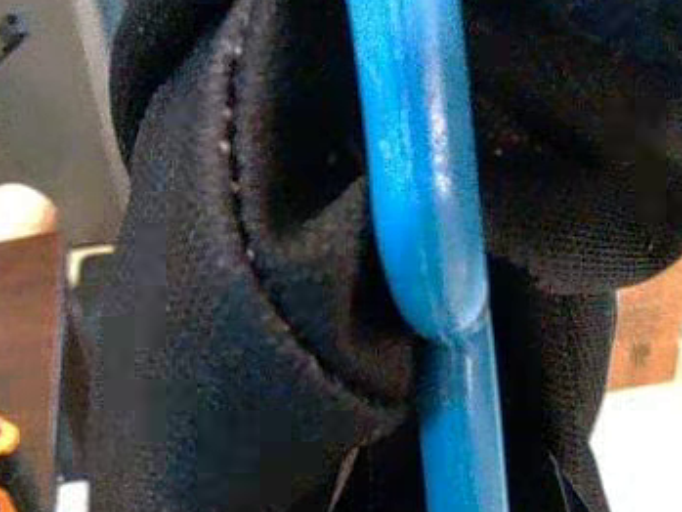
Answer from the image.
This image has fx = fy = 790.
In the real scene, the surface at (485, 442) and the surface at (165, 282) are separated by 2.9cm, point to point.
Measured from the camera, the surface at (227, 67) is 6.3cm away.
The distance between the camera and the surface at (485, 442) comes out to 6.0cm.
Seen from the camera, the surface at (165, 282) lies at a depth of 6.6cm.
